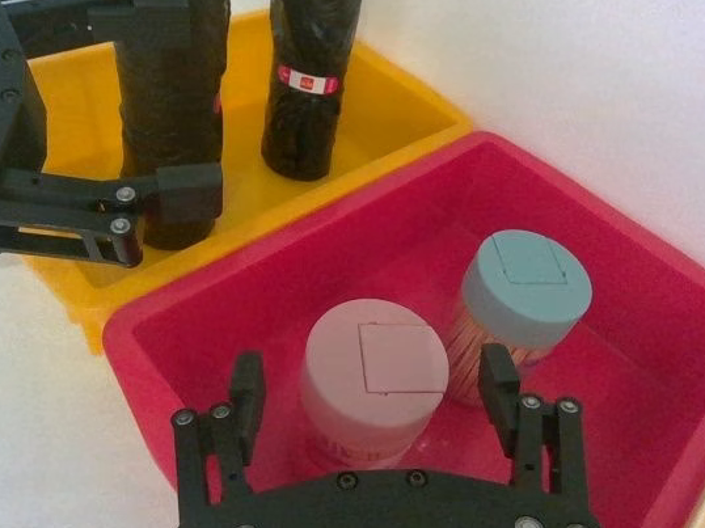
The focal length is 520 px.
**Report the depth value at pixel <467, 526>. Roughly is fine.**
0.10 meters

**distance camera pixel <153, 244>
Roughly is fine.**
0.28 meters

**Determine whether pixel <288, 311> is positioned at a distance of less than 0.2 meters from the camera.**
nope

**does pixel <443, 151> sit further than 0.4 meters away from the lens**
nope

**Distance, pixel <467, 526> to pixel <288, 311>? Roughly is fine.**
0.17 meters

**How far is pixel <340, 286> from where the picture was taken? Roughly is fine.**
0.28 meters

**which one is more distant pixel <206, 198> or pixel <448, 249>**
pixel <448, 249>

